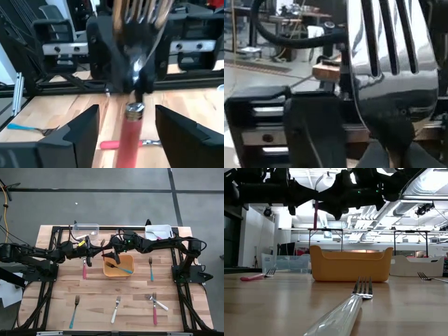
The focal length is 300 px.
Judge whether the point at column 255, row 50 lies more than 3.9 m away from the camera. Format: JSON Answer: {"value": true}
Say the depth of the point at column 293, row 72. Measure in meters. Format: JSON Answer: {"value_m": 5.12}
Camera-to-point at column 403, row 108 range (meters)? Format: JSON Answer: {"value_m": 0.10}
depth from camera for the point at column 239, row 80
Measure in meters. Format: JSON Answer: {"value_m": 4.43}
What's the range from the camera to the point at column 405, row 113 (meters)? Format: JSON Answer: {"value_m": 0.10}
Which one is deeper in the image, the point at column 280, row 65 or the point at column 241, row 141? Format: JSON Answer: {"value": "point at column 280, row 65"}
